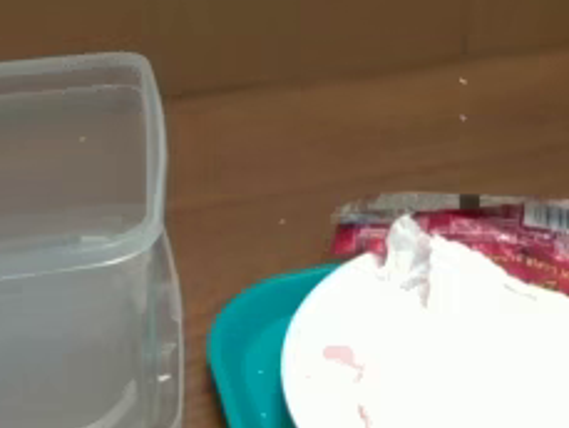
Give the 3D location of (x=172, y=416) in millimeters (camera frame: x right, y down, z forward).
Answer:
(-45, 82, 336)

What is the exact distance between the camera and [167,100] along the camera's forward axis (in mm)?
624

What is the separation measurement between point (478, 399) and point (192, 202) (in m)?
0.225

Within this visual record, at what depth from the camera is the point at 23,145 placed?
0.425 metres

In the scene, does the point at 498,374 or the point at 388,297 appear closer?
the point at 498,374

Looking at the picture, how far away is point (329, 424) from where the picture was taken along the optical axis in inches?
12.76

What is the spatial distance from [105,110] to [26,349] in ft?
0.559

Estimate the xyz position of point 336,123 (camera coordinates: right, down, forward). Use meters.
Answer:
(0.038, -0.066, 0.578)

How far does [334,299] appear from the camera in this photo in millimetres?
374

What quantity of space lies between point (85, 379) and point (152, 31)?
0.359 m

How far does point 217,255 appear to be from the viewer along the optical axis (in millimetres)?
445

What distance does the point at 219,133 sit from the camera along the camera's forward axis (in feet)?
1.880

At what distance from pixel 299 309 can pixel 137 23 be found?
1.028ft

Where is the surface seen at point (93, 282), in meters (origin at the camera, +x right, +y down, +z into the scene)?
(-0.062, 0.022, 0.267)

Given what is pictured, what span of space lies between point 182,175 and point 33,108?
12.8 cm

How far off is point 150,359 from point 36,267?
0.069 metres

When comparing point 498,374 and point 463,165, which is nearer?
point 498,374

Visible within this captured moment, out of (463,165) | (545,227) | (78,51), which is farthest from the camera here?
(78,51)

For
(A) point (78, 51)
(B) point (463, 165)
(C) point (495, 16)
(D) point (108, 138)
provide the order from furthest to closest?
(C) point (495, 16), (A) point (78, 51), (B) point (463, 165), (D) point (108, 138)

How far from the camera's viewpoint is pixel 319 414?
328 millimetres

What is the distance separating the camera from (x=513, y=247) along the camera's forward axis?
36.4 cm

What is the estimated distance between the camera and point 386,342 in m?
0.362
